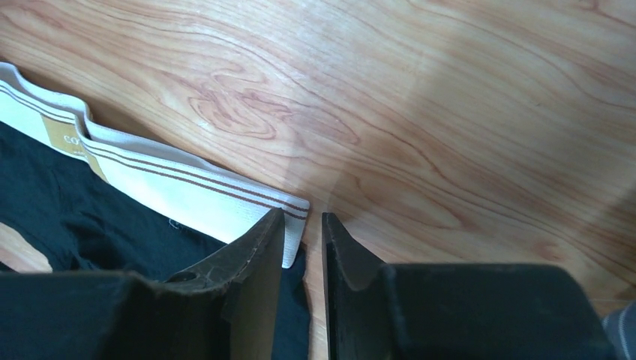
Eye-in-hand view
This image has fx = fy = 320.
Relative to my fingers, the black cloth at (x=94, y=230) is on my left.
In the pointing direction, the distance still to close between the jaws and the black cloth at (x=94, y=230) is 1.5 inches.
